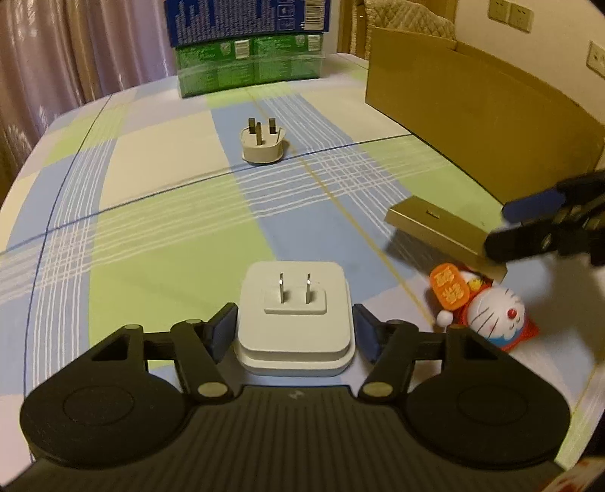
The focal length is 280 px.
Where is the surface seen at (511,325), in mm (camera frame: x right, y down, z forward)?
(115, 45, 114)

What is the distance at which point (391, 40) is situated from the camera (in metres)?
0.29

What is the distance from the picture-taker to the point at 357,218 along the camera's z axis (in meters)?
0.23

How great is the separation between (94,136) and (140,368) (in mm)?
442

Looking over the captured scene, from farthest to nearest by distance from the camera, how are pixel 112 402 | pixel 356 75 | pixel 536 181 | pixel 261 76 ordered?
pixel 356 75 > pixel 261 76 > pixel 536 181 > pixel 112 402

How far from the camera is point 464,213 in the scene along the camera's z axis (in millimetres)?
236

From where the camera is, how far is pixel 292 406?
0.182 feet

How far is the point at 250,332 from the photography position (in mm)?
126

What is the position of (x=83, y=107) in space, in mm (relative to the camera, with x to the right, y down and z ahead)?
(-490, -305, 456)

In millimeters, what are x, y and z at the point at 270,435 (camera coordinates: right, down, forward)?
(-5, 39, 47)

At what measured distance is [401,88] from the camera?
319mm

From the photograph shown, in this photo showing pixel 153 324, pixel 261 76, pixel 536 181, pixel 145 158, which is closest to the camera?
pixel 153 324

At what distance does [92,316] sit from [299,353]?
6.01 inches

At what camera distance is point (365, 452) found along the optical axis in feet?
0.14

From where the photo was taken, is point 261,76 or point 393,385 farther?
point 261,76

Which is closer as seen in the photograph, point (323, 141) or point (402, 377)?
point (402, 377)

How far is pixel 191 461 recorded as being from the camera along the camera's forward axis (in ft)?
0.12

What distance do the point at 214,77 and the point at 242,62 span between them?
0.05m

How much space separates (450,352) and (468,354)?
0.01 m

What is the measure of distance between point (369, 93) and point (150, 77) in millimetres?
1226

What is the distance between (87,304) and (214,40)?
0.42m

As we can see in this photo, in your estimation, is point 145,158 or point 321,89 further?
point 321,89

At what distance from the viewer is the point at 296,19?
373mm
